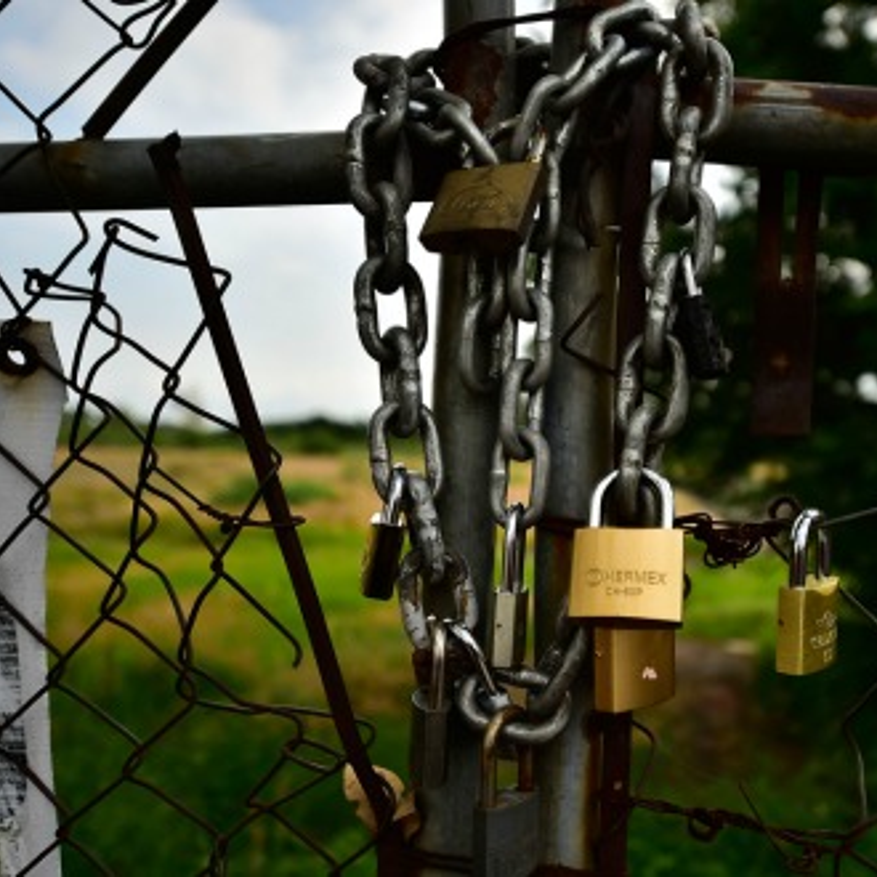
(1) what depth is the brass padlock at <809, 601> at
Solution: 91.4 cm
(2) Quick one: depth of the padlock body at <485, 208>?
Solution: 87.8 cm
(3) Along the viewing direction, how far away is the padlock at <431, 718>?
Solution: 87.7 cm
